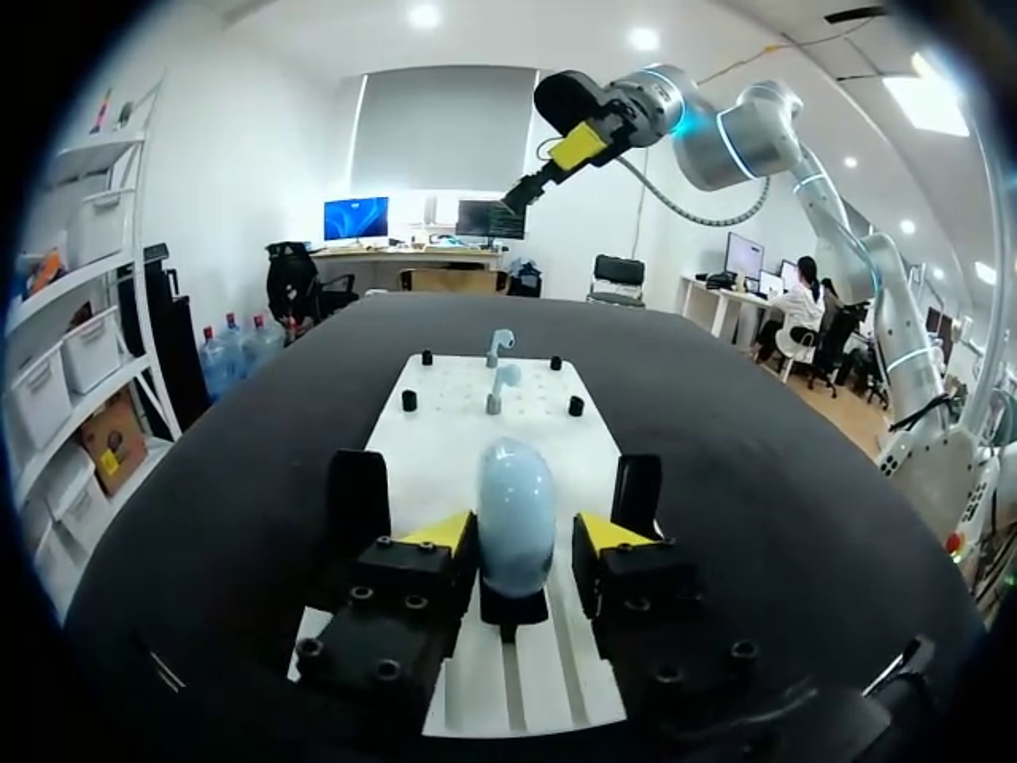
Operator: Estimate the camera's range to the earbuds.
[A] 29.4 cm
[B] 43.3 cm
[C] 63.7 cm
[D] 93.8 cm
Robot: A
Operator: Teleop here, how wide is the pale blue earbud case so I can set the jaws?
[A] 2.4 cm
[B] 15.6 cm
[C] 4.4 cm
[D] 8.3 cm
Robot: A
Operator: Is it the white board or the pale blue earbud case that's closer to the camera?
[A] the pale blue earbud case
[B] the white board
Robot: A
